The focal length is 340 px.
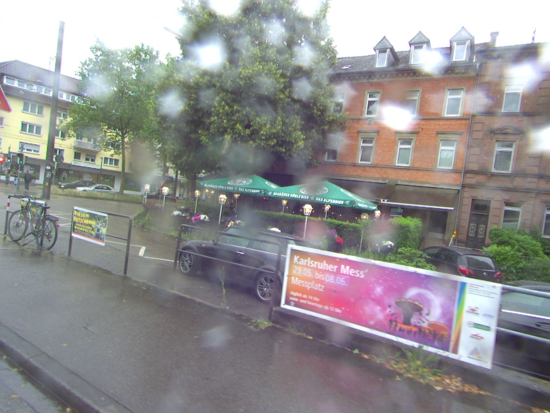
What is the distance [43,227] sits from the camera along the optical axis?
7.70 meters

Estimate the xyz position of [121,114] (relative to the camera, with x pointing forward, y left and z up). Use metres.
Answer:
(33.01, 14.56, 8.42)

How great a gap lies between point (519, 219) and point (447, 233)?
417 centimetres

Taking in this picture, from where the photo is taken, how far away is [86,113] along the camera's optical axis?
110ft

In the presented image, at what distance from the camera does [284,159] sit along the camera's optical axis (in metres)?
20.9

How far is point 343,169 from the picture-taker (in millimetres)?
26451

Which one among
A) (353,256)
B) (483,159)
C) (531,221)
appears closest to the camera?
(353,256)

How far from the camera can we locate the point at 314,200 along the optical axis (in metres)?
13.7

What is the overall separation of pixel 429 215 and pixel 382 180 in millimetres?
4102

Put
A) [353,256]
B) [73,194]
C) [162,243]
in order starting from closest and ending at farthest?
[353,256]
[162,243]
[73,194]

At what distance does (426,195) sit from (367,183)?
4.38 meters

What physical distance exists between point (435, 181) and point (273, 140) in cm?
1193

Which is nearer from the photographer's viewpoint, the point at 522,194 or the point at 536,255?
the point at 536,255

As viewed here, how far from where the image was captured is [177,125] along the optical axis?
70.2 feet

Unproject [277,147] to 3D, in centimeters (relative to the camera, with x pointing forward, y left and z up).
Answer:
(2003, -16, 334)

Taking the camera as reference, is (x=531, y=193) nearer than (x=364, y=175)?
Yes

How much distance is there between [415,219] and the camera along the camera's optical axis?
746 inches

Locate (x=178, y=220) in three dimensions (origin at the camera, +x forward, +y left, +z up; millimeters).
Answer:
(16779, 4710, -682)

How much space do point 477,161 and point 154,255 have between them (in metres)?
20.5

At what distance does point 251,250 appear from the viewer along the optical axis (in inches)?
287

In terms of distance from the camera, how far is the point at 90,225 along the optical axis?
6.91 m

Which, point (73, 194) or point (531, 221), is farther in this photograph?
point (73, 194)

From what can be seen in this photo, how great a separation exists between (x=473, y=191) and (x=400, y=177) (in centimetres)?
474
